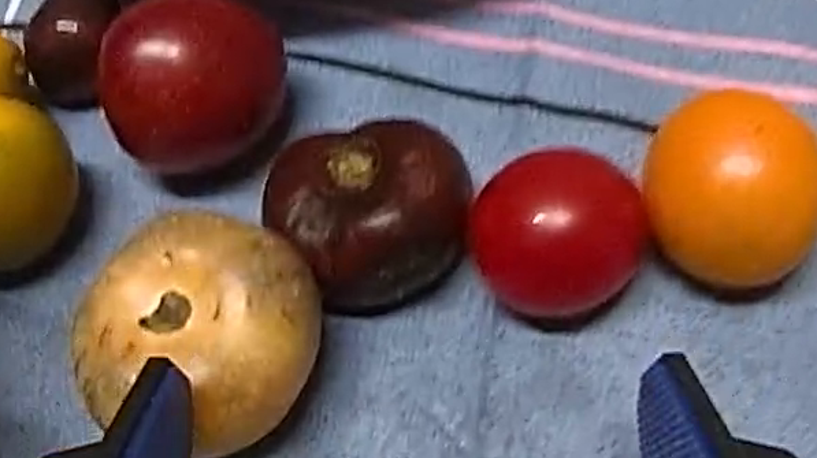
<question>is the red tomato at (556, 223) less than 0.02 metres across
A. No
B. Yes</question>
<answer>A. No</answer>
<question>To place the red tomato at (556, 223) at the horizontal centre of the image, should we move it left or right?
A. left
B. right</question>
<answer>A. left</answer>
